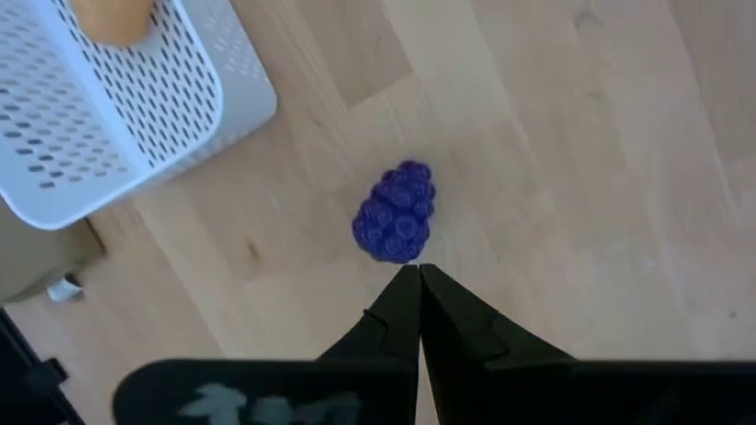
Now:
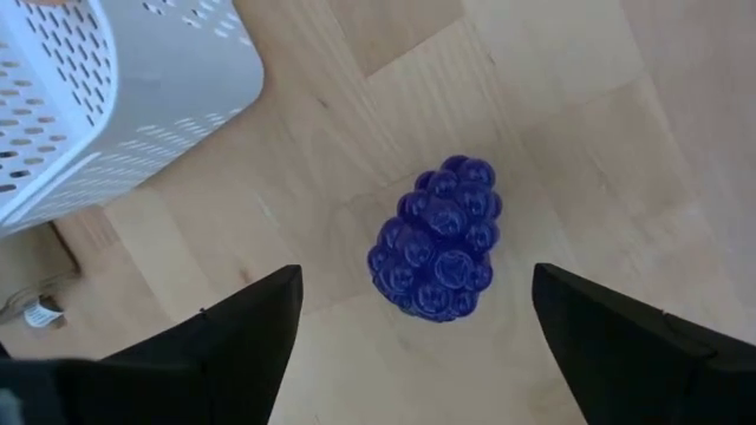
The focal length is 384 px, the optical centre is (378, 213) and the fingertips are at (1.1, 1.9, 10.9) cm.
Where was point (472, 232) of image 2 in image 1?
[417, 206]
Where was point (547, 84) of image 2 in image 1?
[461, 117]
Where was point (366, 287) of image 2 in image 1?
[345, 252]
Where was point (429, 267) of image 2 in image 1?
[392, 227]
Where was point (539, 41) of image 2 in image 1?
[456, 92]
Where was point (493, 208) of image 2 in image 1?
[429, 192]
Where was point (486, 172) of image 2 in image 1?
[425, 171]
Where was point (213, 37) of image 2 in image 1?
[252, 79]
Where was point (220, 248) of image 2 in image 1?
[233, 227]
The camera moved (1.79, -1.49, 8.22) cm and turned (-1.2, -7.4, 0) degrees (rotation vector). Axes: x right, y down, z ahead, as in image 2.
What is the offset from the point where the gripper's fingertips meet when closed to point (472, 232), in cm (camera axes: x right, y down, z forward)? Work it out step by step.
Match in image 1: (417, 206)
Lens distortion: small
Without the rotation = (417, 206) rotated by (1.2, 7.4, 0) degrees = (468, 198)
Shift in y = 198 - 232 = -34 px
Pixels from centre = 198 - 213 = -15 px
Depth = (focal length * move down - pixels from centre * move ahead) / shift = (384 * (-1.49) - (-15) * 8.22) / (-34) = (-572.16 - (-123.3)) / (-34) = -448.86 / (-34) = 13.2 cm
Right of the camera = (x - centre x) * depth / focal length = (472 - 378) * 13.2 / 384 = 3.2 cm
Down from the camera = (y - centre y) * depth / focal length = (232 - 213) * 13.2 / 384 = 0.7 cm
Offset = (right, down, depth) - fingertips = (3.2, 0.7, 13.2) - (1.1, 1.9, 10.9) = (2.1, -1.2, 2.3) cm
Between the fingers? no
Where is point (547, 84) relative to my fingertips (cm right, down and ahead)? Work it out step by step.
Match in image 1: (461, 117)
Lens distortion: small
Without the rotation = (461, 117) rotated by (1.2, 7.4, 0) degrees = (515, 105)
Shift in x = 515 - 547 = -32 px
Pixels from centre = 515 - 378 = 137 px
Depth = (focal length * move right - pixels from centre * move ahead) / shift = (384 * 1.79 - 137 * 8.22) / (-32) = (687.36 - 1126.14) / (-32) = -438.78 / (-32) = 13.7 cm
Right of the camera = (x - centre x) * depth / focal length = (547 - 378) * 13.7 / 384 = 6.0 cm
Down from the camera = (y - centre y) * depth / focal length = (84 - 213) * 13.7 / 384 = -4.6 cm
Offset = (right, down, depth) - fingertips = (6.0, -4.6, 13.7) - (1.1, 1.9, 10.9) = (4.9, -6.5, 2.8) cm
Between the fingers? no
